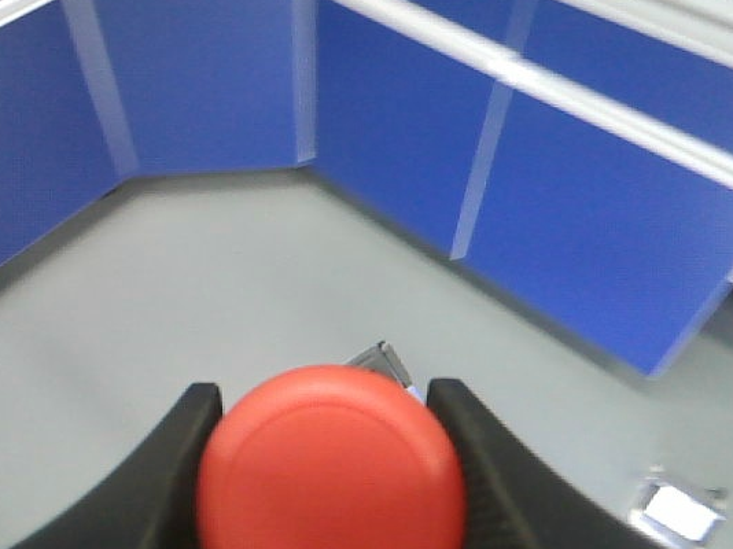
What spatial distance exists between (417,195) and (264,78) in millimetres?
365

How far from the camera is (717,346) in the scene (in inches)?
48.86

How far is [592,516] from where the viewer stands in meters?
0.08

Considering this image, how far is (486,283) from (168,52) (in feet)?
2.37

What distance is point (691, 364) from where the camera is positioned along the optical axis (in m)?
1.22

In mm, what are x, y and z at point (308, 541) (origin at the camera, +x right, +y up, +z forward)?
(-8, -36, 92)

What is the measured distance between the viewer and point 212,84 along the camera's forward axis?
1261mm

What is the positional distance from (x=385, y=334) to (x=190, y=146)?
563mm

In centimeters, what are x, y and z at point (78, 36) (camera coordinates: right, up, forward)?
(-46.8, 38.9, 108.1)

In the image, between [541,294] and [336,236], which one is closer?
[541,294]

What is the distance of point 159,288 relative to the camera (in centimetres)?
128.0

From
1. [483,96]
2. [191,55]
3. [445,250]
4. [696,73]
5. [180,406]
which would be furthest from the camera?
[445,250]

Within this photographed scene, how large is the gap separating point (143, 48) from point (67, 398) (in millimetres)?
621

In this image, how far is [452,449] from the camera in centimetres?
10.1

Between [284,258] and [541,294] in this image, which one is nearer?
[541,294]

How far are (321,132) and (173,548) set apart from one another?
4.319 feet

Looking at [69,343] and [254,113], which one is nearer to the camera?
[69,343]

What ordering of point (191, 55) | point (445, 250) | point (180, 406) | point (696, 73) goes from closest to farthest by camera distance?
point (180, 406) → point (696, 73) → point (191, 55) → point (445, 250)

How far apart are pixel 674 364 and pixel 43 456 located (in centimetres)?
106.8

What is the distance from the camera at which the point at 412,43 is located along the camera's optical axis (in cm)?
105.4

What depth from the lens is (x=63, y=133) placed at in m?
1.16

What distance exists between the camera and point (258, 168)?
1449 millimetres

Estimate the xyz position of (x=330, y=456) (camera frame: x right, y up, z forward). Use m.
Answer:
(-0.005, -0.026, 0.098)
